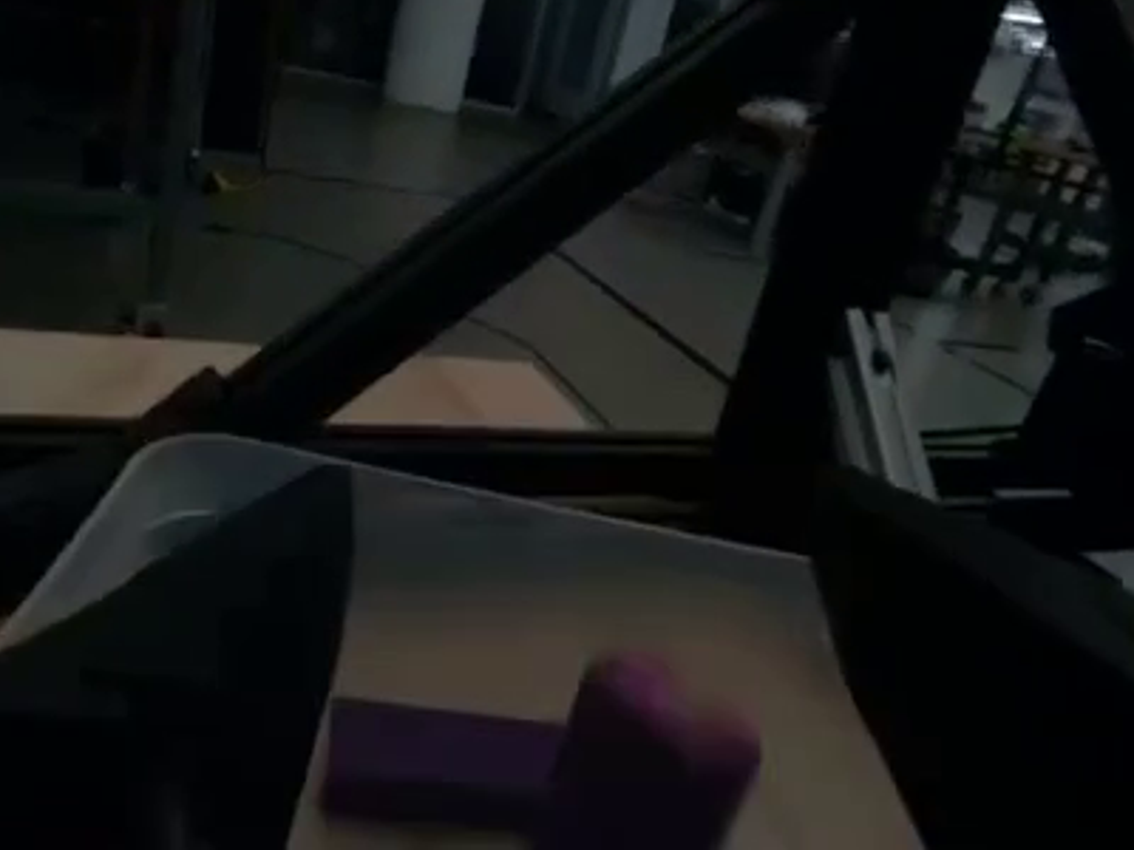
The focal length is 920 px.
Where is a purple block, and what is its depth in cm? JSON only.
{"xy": [435, 766], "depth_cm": 19.4}
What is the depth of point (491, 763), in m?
0.197
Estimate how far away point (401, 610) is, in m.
0.236
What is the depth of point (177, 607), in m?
0.069
